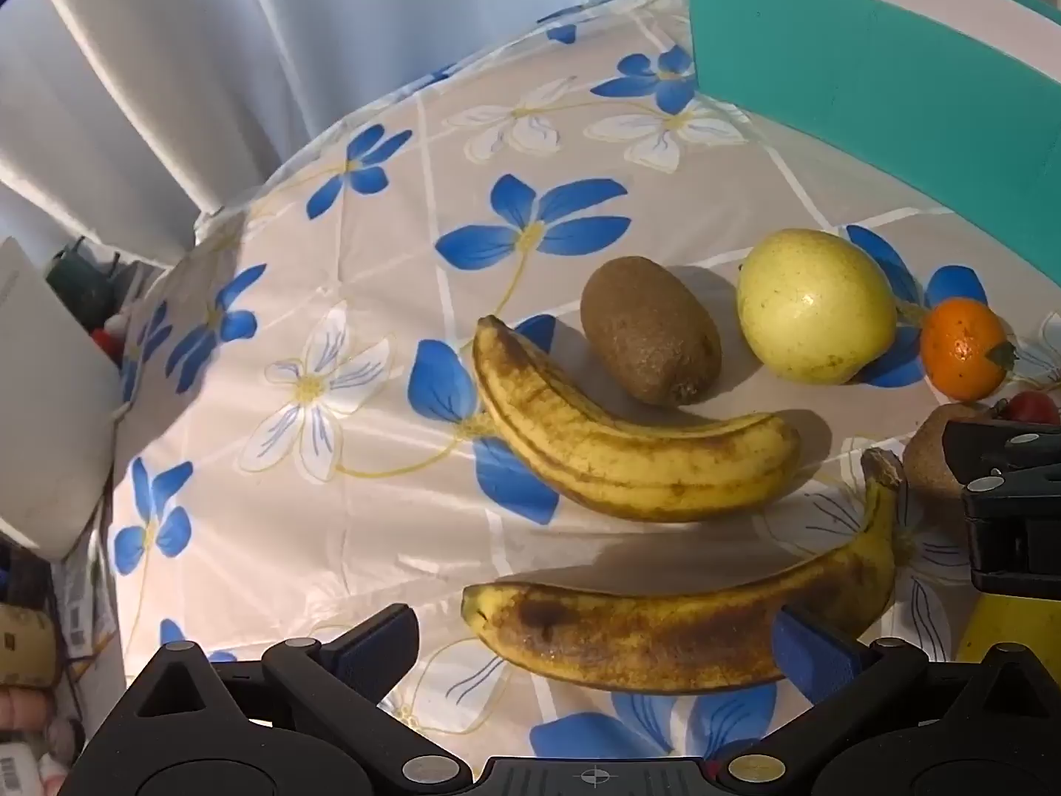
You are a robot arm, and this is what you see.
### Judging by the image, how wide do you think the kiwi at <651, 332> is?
roughly 44 millimetres

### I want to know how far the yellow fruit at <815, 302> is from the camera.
roughly 176 millimetres

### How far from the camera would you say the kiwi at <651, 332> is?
roughly 198 millimetres

